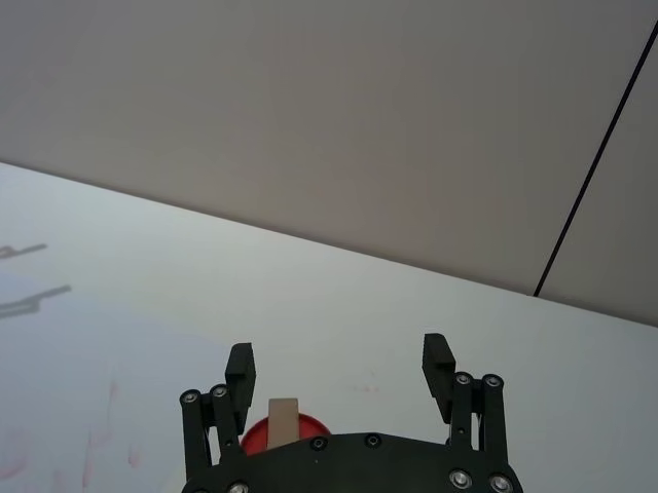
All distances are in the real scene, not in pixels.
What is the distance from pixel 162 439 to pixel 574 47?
0.460m

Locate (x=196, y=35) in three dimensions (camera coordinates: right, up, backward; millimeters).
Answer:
(-144, 227, -431)

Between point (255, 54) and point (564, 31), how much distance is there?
29.4cm

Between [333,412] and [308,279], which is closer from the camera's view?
[333,412]

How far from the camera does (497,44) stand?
1.200 ft

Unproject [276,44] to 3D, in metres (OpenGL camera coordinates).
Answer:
(-0.057, 0.208, -0.413)

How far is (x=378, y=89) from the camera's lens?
0.408 meters

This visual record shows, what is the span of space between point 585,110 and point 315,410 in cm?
36.0

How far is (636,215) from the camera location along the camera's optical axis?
0.400m

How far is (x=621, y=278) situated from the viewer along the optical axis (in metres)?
0.430

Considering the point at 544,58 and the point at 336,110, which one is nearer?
the point at 544,58

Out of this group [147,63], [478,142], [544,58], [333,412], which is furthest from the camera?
[147,63]

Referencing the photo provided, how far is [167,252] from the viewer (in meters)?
0.439

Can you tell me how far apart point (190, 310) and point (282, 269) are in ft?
0.343

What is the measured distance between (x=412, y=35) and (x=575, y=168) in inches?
8.09

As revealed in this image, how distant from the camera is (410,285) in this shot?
0.429 meters

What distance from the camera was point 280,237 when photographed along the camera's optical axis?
0.485 metres

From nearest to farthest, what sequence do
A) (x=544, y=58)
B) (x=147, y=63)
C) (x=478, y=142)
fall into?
(x=544, y=58) → (x=478, y=142) → (x=147, y=63)

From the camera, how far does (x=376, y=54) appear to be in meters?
0.394

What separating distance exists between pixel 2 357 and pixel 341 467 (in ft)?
1.097

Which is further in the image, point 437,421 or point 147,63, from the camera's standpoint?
point 147,63

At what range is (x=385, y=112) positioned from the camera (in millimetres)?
415

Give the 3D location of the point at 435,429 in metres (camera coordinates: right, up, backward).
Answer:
(0.078, -0.138, -0.301)
